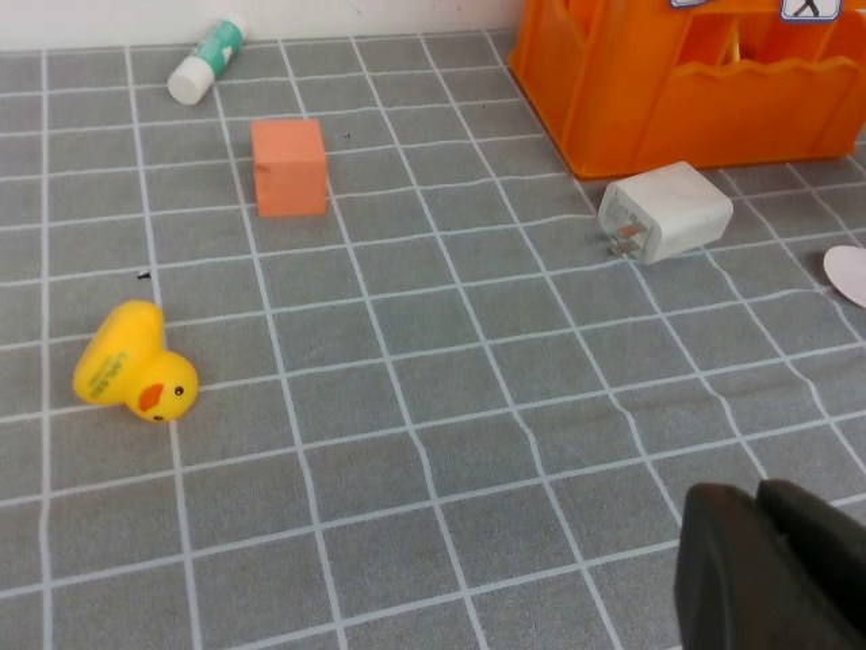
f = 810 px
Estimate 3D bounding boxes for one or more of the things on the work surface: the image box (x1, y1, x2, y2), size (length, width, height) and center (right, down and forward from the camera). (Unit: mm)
1. yellow rubber duck: [73, 301, 199, 422], [41, 41, 40], [-118, 22, 339] mm

